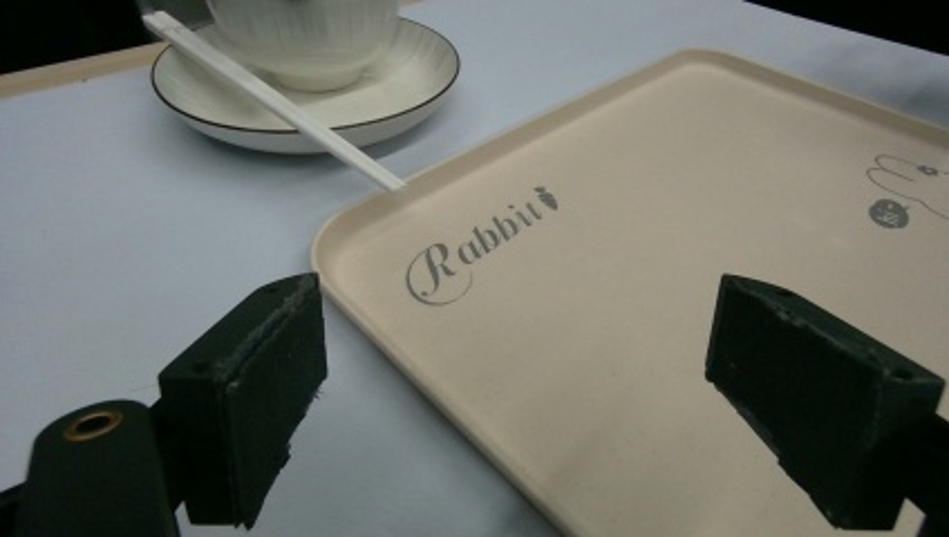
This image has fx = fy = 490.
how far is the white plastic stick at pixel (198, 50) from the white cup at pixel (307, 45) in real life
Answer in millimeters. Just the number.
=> 73
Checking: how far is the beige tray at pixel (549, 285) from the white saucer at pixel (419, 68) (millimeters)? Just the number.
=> 200
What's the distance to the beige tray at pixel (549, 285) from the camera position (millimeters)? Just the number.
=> 222
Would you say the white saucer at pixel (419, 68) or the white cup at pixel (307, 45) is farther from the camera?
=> white saucer
